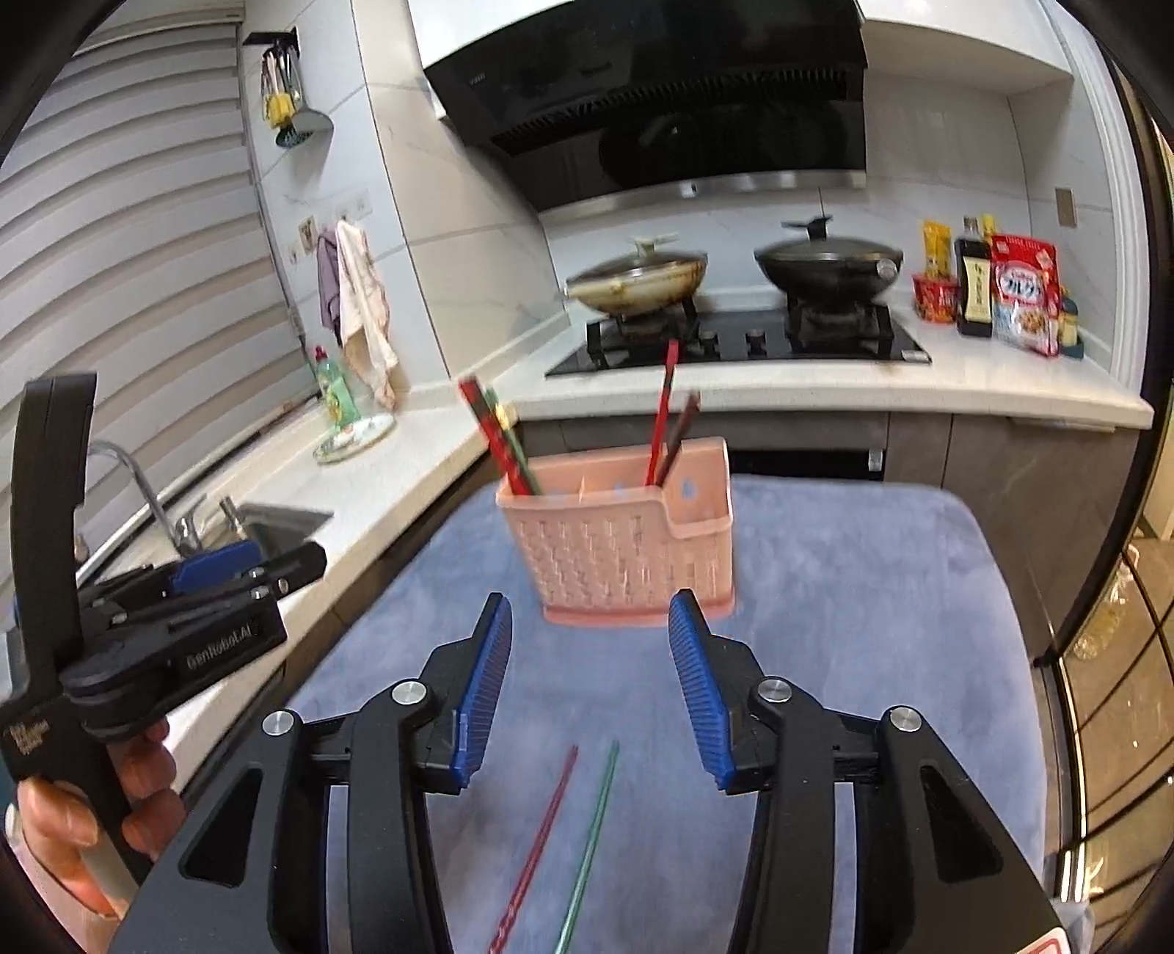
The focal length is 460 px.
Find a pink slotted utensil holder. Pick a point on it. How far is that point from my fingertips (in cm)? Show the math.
Where the fingertips would meet: at (593, 618), depth ≈ 12.9 cm
Pink slotted utensil holder: at (621, 547), depth ≈ 36.6 cm
Ahead = object depth − fingertip depth = 36.6 − 12.9 = 23.7 cm
Right of the fingertips ≈ 2.4 cm
Down from the fingertips ≈ 0.8 cm
Total distance = √(ahead² + right² + down²) = √(23.7² + 2.4² + 0.8²) = 23.8 cm
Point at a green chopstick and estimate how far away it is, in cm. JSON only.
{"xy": [590, 845], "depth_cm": 24.4}
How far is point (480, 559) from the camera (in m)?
0.549
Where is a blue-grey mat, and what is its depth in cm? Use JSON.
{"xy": [852, 610], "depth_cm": 35.8}
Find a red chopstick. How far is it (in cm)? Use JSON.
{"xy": [540, 837], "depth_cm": 25.5}
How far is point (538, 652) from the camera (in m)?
0.409
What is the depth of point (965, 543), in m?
0.370
